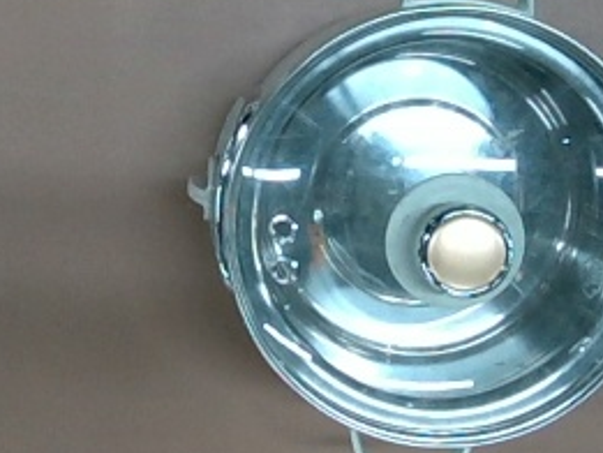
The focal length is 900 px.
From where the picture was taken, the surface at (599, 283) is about 53.4 cm away.
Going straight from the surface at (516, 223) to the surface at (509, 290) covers 12.6 cm.
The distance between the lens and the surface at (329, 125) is 56.1 cm.
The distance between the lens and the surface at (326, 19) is 59.7 cm.
